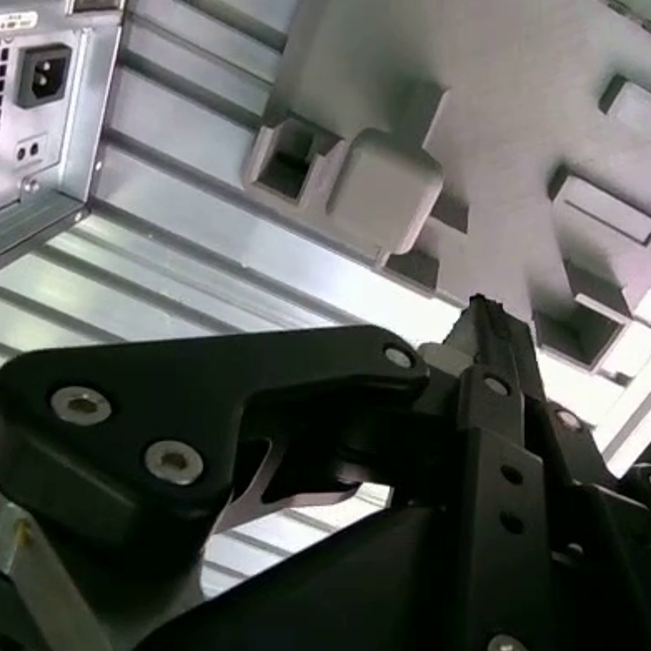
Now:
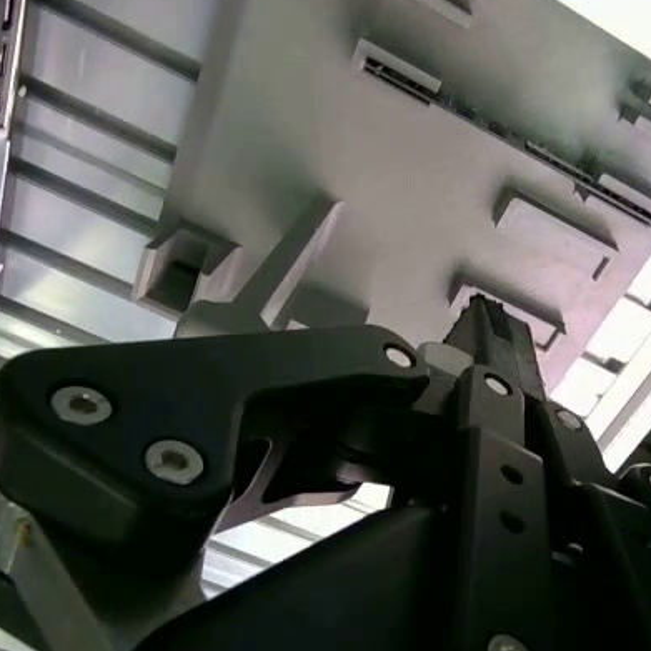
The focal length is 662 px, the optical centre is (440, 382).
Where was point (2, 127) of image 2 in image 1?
[117, 9]
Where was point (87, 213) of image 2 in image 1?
[190, 108]
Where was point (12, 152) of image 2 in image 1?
[121, 41]
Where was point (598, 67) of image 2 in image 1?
out of view
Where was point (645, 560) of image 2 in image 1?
on the gripper
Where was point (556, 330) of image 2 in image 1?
out of view
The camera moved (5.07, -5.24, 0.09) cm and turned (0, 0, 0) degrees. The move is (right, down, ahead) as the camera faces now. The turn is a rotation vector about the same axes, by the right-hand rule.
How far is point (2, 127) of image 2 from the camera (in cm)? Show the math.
In image 1: (117, 9)
Lens distortion: too large to triangulate
Estimated depth ≈ 28.9 cm
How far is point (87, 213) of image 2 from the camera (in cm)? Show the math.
In image 1: (190, 108)
Lens distortion: small
With the camera's turn undone = (190, 108) rotated by (0, 0, 0) degrees = (190, 108)
Parallax in y = 108 - 213 = -105 px
Pixels from centre = 108 - 382 = -274 px
Depth = (focal length * move down - pixels from centre * move ahead) / parallax = (662 * (-5.24) - (-274) * 0.09) / (-105) = (-3468.88 - (-24.66)) / (-105) = -3444.22 / (-105) = 32.8 cm
